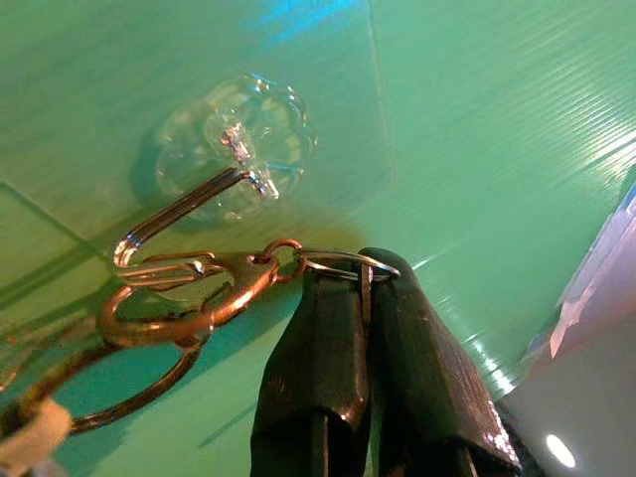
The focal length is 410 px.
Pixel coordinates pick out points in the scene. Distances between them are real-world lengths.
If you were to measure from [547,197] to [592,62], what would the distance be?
4.9 centimetres

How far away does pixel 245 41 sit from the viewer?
6.7 centimetres

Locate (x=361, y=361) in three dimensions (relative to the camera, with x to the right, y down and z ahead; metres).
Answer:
(0.006, 0.020, 0.065)

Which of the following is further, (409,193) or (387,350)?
(409,193)

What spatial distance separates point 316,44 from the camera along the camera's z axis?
0.237 ft

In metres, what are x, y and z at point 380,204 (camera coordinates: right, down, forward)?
(0.015, -0.008, 0.103)

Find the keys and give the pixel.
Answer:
(190, 309)

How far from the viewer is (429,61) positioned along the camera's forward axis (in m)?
0.08

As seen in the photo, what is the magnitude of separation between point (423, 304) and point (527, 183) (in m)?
0.08

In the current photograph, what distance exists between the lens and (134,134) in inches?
2.70

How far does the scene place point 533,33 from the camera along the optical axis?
0.302ft

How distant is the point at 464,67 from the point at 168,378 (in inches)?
3.87

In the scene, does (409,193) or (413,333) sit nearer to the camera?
(413,333)

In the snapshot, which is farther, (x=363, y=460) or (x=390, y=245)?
(x=390, y=245)

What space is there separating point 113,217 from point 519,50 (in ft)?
0.31

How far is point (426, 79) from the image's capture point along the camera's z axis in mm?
86

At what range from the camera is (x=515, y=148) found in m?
0.12

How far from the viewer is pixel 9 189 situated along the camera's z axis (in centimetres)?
6.5
